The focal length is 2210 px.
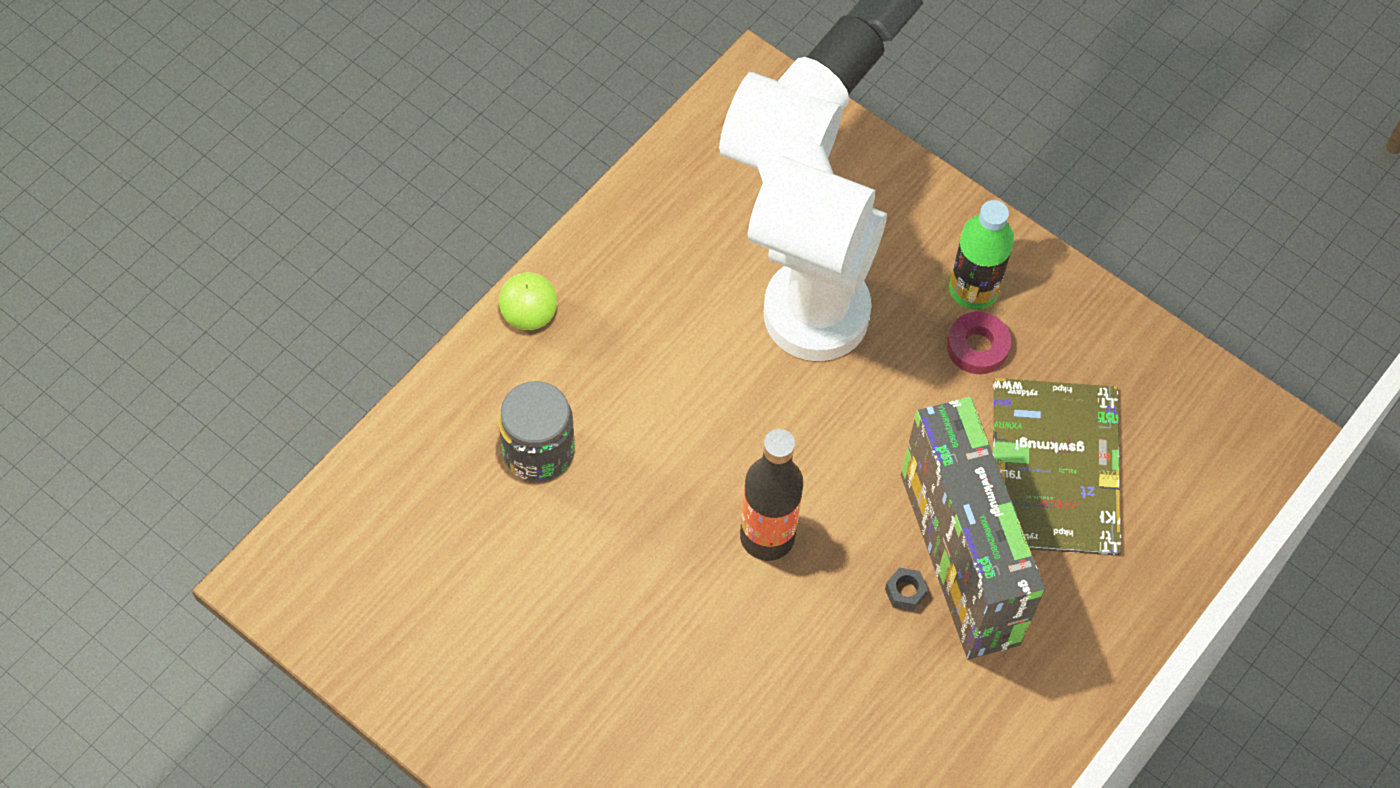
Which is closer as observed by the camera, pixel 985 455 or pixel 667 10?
pixel 985 455

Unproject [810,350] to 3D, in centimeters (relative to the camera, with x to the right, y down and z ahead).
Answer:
(12.3, -4.8, 245.1)

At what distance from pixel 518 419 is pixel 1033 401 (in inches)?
22.66

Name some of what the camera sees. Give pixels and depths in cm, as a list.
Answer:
- box (970,528): 221.3 cm
- bottle (772,499): 223.3 cm

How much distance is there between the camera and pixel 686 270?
8.286ft

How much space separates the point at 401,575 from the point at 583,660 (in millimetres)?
217

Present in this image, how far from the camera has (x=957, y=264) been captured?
8.081ft

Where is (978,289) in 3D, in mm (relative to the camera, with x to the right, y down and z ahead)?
(312, -117, 2470)

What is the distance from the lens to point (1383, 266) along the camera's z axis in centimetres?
361.7

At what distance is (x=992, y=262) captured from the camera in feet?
7.932

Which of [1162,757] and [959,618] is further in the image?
[1162,757]

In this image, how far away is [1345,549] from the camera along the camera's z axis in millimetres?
3387

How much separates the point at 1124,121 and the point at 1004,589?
173.3 cm

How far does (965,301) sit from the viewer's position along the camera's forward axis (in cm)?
250.1

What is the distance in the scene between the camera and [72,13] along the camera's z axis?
3782 mm

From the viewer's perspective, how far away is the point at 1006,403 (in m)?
2.448

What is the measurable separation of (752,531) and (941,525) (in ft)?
0.647

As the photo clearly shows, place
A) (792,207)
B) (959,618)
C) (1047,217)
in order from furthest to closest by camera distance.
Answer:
(1047,217)
(959,618)
(792,207)
